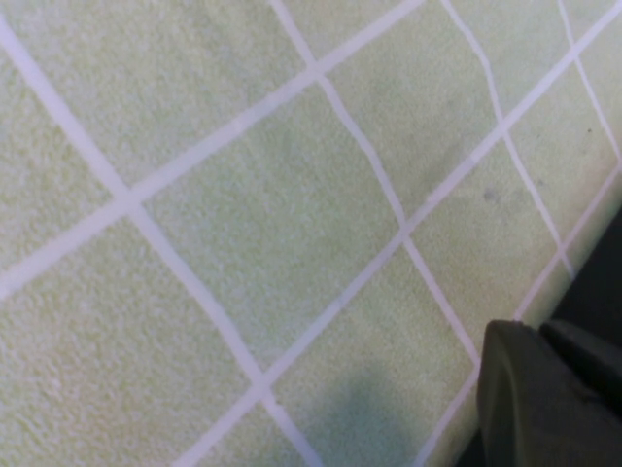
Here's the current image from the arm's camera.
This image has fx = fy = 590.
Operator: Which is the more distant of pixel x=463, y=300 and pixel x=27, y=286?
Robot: The more distant is pixel x=463, y=300.
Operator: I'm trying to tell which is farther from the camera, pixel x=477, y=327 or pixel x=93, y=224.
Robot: Pixel x=477, y=327 is more distant.
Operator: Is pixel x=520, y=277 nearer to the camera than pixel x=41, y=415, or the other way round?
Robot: That would be pixel x=41, y=415.
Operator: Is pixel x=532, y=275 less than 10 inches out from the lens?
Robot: Yes
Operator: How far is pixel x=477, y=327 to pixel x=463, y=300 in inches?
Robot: That's roughly 0.3 inches.
